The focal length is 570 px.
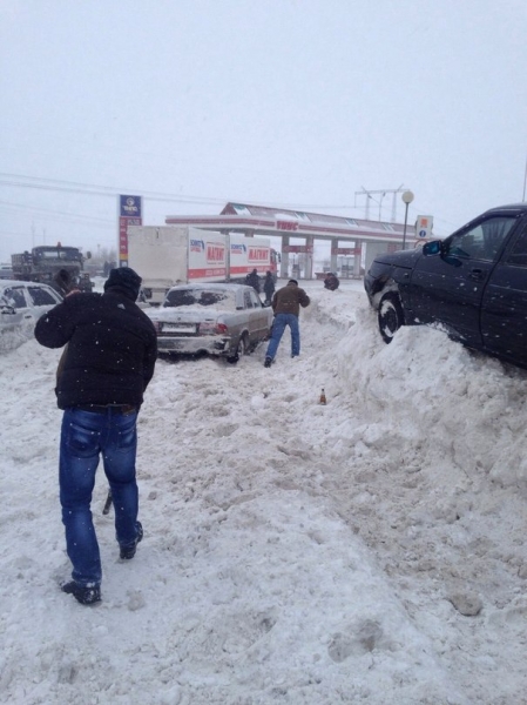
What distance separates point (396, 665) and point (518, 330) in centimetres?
294

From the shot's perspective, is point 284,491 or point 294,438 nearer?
point 284,491

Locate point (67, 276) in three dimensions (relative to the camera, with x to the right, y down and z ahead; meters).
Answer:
(-1.31, -0.51, 3.79)

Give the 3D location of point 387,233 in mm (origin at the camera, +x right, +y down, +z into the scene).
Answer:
(10427, -9984, 47500)

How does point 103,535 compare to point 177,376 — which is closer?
point 103,535

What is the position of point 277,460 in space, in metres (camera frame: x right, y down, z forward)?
(0.13, 0.96, 5.09)

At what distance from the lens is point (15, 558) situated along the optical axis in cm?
358

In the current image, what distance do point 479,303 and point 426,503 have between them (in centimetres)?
185

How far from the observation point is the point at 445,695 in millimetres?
2473

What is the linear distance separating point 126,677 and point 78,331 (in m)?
1.84

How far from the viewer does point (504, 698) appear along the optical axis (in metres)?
2.66

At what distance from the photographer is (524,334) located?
4547mm

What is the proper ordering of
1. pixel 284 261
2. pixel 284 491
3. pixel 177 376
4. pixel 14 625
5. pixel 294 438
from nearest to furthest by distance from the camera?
pixel 14 625 < pixel 284 491 < pixel 294 438 < pixel 177 376 < pixel 284 261

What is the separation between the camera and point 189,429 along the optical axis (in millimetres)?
6168

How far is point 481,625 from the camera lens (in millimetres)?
3227

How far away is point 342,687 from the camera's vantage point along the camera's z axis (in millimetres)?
2562

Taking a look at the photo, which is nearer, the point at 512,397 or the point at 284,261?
the point at 512,397

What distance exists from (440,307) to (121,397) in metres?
3.59

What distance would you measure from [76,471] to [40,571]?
0.76 meters

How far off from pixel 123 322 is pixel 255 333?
27.2ft

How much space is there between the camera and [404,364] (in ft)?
19.2

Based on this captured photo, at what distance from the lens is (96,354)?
3355 mm

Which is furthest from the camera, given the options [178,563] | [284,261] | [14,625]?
[284,261]
